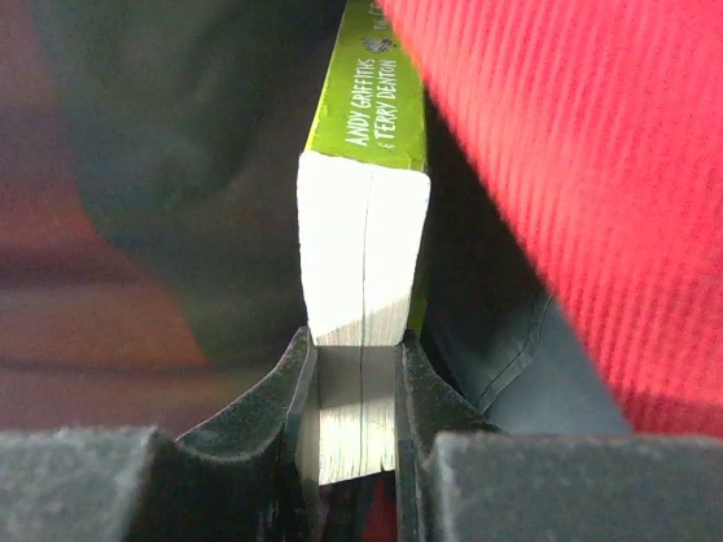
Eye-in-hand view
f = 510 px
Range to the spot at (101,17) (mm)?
181mm
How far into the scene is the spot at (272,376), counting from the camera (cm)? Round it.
11cm
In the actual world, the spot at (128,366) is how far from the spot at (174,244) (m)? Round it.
0.06m
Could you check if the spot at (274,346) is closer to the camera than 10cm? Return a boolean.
False
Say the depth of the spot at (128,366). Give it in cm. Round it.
21cm
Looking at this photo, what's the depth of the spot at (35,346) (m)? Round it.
0.21m
